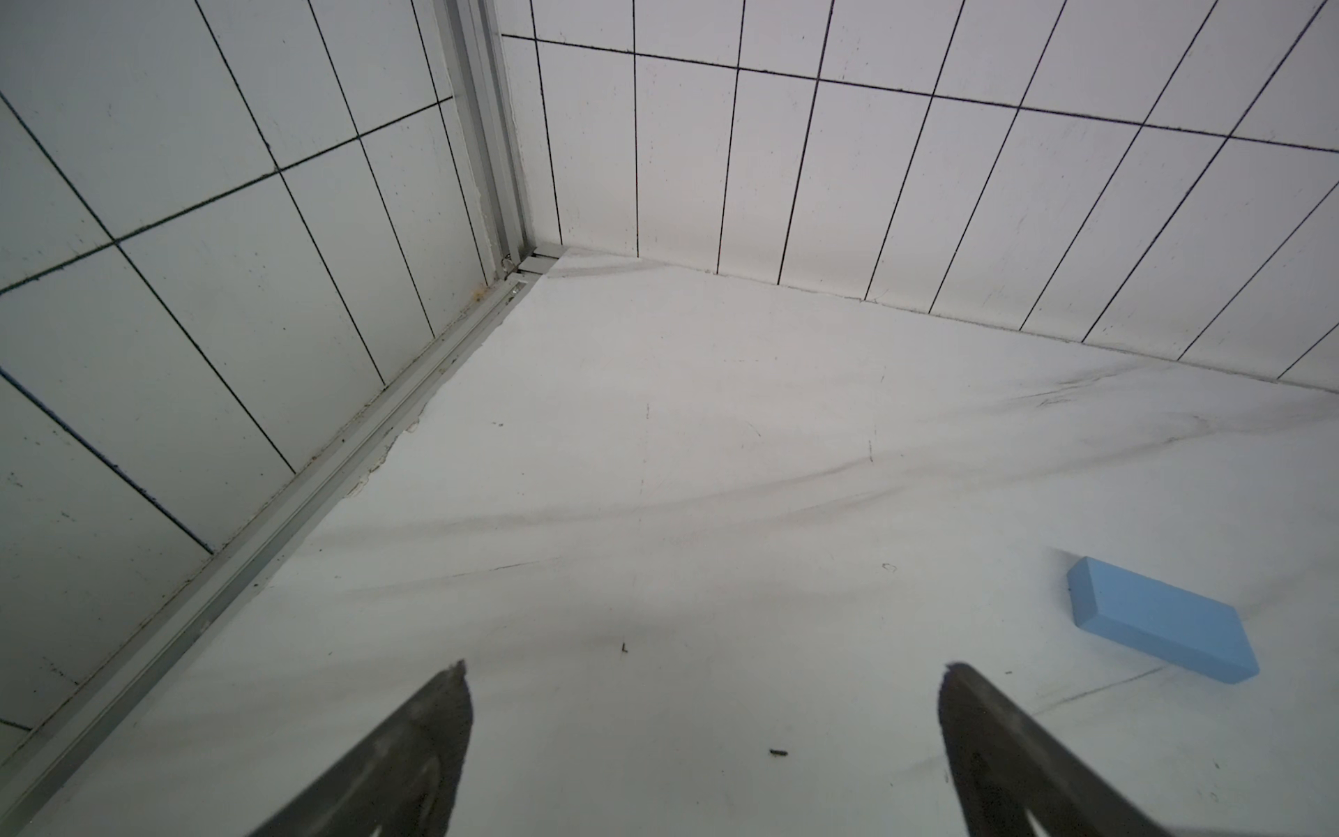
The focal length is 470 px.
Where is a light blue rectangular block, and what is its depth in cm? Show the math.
Position in the image: (1160, 626)
Edge pixels: (1150, 655), (1175, 587)
Size in the image = sqrt((1175 - 1150)^2 + (655 - 587)^2) = 72 px
Actual size ≈ 3.3 cm
Depth = focal length * actual size / size in the image = 470 * 3.3 / 72 = 21.5 cm
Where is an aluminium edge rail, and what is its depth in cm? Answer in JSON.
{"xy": [290, 522], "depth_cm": 26.3}
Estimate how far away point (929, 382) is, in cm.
31.7
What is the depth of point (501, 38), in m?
0.360
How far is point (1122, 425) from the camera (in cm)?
30.2
